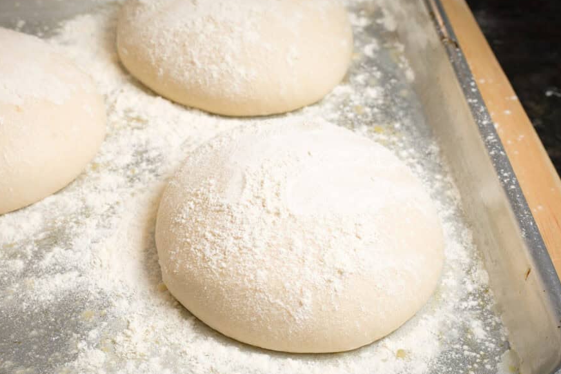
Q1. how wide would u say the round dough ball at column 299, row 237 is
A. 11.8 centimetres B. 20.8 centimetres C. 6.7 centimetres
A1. A

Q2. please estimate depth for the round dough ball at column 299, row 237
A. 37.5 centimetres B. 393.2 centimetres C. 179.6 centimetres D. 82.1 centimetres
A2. A

